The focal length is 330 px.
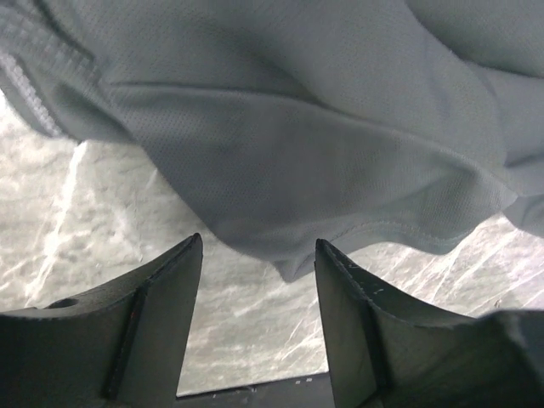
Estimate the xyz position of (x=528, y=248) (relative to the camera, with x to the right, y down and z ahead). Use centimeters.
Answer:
(21.4, 3.5, 27.4)

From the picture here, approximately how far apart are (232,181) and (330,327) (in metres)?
0.07

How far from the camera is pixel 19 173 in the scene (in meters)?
0.13

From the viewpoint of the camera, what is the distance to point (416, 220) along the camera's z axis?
0.17 m

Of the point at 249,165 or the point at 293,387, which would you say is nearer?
the point at 249,165

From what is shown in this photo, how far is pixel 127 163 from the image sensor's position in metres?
0.14

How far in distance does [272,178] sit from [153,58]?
0.202 feet

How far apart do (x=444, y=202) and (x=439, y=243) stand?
1.39 inches

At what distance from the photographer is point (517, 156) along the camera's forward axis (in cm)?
14.7

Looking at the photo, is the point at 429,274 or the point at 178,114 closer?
the point at 178,114

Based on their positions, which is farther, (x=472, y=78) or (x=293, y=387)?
(x=293, y=387)

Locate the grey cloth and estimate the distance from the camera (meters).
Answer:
(297,136), 0.125 meters

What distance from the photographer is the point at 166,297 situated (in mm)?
101

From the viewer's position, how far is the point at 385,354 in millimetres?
59

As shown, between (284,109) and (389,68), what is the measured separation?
0.04m

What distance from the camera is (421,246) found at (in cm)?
18.8

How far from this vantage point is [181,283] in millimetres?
117

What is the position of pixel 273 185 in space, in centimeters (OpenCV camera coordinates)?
(0.1, -0.8, 13.9)
